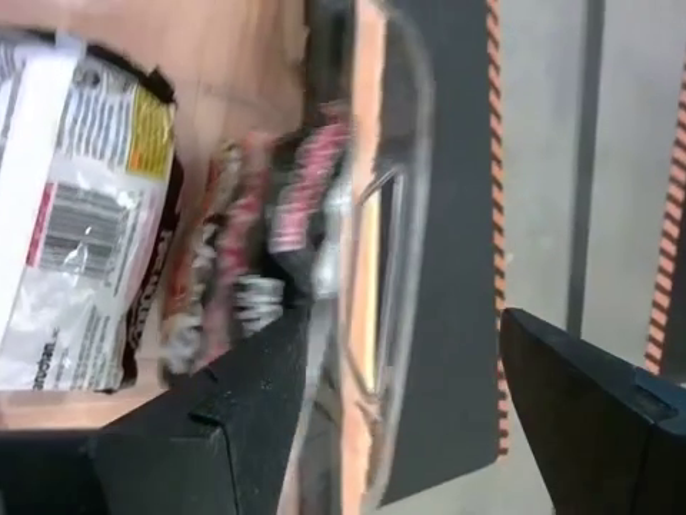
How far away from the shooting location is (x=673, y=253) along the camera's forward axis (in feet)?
5.184

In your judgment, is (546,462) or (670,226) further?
(670,226)

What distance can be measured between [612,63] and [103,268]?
1.635 meters

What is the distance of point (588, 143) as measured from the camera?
4.536ft

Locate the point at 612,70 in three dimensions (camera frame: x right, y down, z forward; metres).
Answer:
(0.834, -0.577, 1.385)

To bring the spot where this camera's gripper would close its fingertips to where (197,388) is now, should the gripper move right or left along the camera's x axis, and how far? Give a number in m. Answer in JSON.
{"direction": "left", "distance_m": 0.038}

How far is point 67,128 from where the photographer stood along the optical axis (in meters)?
0.160

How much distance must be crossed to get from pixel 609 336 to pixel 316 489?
1573 mm

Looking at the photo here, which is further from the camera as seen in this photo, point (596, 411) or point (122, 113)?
point (122, 113)

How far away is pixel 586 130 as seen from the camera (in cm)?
137.4

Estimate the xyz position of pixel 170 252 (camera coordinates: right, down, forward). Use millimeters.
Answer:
(-74, -2, 207)

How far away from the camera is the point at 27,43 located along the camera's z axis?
0.506 feet

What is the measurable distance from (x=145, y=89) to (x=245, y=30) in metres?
0.065

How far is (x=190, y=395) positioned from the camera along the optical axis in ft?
0.224

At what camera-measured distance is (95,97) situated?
16.3 cm

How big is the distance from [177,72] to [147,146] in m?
0.051

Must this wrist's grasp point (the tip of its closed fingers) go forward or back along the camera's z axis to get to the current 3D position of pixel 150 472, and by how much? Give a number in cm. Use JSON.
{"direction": "back", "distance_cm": 6.4}

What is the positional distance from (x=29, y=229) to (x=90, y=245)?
0.019 m

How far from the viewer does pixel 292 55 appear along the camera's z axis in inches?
8.69

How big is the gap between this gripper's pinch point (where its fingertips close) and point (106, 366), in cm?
12.8

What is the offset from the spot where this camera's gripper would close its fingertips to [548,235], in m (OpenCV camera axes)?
(0.598, -0.084, 1.254)

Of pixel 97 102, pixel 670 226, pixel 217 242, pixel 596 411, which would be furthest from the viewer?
pixel 670 226

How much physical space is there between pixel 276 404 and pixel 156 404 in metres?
0.022

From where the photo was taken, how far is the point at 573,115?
4.426 feet

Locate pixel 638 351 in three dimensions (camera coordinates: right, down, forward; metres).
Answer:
(1.039, 0.330, 1.575)

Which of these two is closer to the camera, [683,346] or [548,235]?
[548,235]

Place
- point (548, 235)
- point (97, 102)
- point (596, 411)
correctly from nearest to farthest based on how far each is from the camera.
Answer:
point (596, 411), point (97, 102), point (548, 235)
